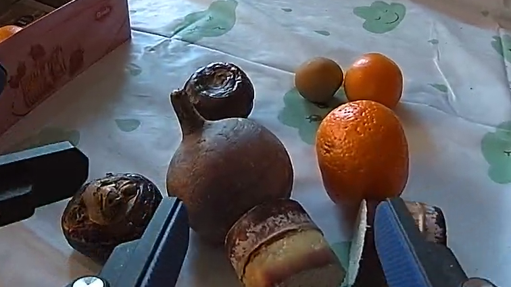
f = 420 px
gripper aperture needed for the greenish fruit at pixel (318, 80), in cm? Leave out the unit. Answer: 2.5
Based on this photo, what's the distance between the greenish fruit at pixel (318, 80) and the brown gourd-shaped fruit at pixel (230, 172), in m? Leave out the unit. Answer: 0.108
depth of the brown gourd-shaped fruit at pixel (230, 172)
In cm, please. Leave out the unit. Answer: 13.6
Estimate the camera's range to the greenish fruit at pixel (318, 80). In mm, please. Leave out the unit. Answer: 231
